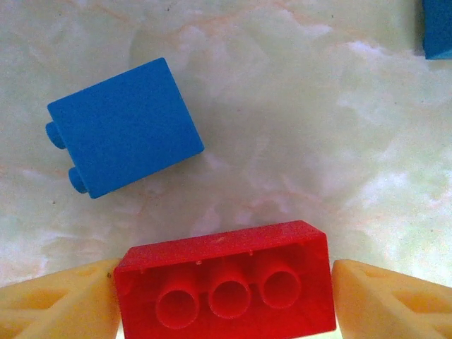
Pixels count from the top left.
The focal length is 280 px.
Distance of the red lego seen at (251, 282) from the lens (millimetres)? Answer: 83
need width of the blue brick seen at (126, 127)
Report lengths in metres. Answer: 0.038
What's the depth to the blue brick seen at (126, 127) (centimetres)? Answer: 8.5
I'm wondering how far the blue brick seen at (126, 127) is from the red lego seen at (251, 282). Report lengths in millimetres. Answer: 60
